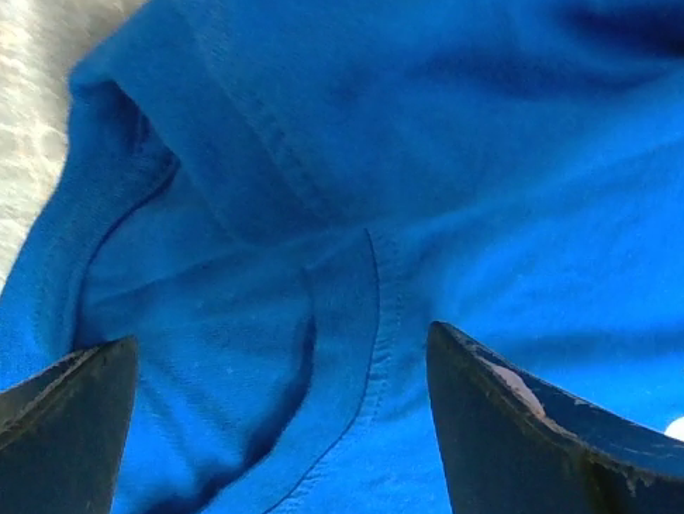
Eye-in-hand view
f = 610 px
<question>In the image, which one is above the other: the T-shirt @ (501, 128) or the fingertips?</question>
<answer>the T-shirt @ (501, 128)</answer>
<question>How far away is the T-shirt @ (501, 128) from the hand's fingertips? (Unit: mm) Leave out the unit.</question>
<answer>71</answer>
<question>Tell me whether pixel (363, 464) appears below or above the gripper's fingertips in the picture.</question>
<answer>below</answer>
